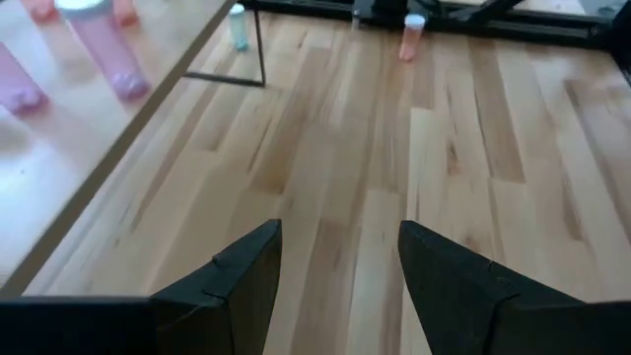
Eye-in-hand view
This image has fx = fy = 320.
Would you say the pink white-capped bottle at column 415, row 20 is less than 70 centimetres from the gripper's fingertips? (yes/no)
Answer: yes
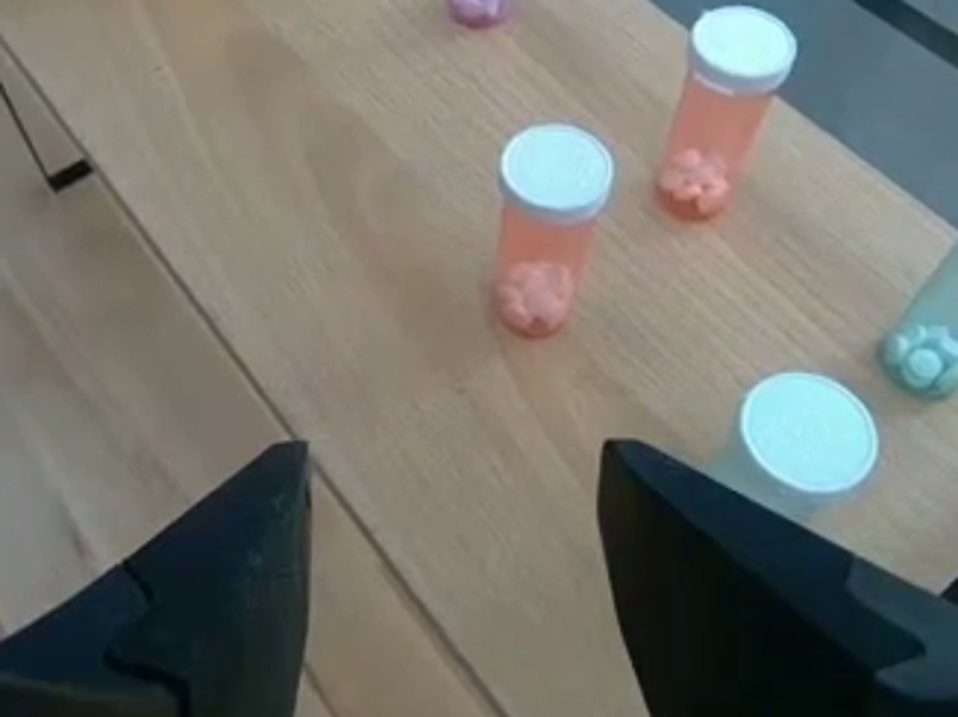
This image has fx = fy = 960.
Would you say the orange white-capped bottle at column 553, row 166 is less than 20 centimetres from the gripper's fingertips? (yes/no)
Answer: yes
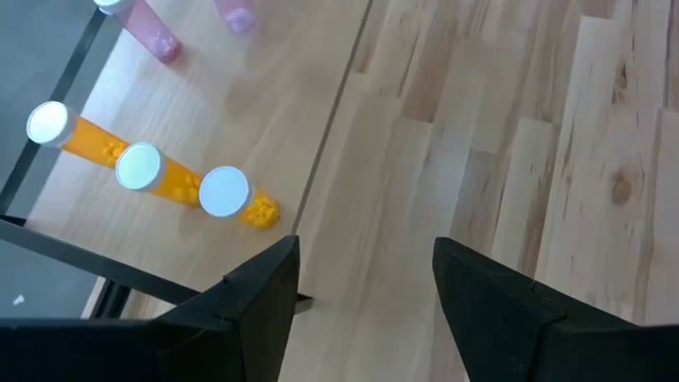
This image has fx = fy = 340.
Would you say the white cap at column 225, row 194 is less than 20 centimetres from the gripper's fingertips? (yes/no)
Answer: yes
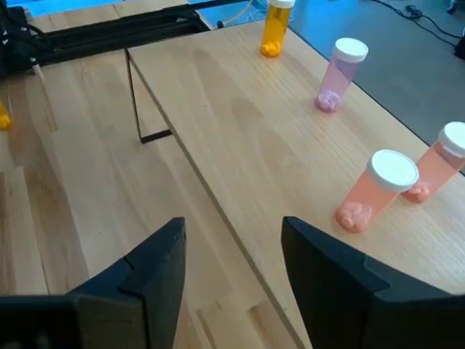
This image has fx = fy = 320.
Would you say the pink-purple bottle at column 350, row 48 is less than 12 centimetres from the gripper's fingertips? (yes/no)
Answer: no
